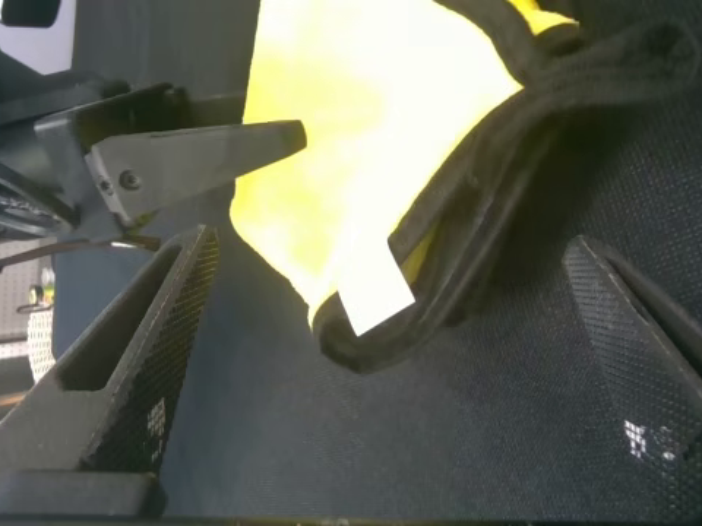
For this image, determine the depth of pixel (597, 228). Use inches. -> About 6.6 in from the camera.
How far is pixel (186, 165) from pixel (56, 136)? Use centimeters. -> I'd say 4.6 cm.
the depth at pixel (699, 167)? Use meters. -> I'd say 0.148 m.
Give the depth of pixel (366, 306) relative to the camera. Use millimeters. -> Maybe 162 mm.
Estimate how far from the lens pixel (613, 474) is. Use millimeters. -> Pixel (613, 474) sits about 165 mm away.
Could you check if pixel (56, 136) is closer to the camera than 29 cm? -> yes
